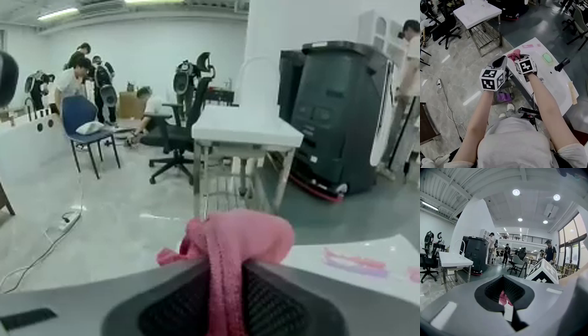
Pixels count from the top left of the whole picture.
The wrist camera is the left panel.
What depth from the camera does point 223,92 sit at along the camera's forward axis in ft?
7.62

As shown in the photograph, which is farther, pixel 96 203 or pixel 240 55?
pixel 240 55

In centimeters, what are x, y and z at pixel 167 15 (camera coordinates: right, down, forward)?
(-99.0, -324.9, 335.4)

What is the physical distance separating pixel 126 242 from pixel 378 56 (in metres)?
1.93

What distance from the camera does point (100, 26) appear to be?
3.40m

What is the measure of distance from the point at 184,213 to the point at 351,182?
4.072 feet

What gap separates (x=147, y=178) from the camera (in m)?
1.88

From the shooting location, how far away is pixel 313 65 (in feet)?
3.46

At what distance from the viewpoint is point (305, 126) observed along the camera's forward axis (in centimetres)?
117.2

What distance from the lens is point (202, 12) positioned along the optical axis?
328.9 cm

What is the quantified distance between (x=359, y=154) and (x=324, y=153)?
0.25 meters

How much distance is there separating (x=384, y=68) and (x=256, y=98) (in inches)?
34.95

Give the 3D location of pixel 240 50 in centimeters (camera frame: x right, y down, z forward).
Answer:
(62.0, -265.6, 375.6)

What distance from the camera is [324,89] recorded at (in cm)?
99.0

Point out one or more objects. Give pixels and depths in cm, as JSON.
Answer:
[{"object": "towel", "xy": [230, 263], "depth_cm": 9.2}]

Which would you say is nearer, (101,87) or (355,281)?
(355,281)

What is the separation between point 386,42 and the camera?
1.42 meters

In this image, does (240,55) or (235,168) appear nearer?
(235,168)
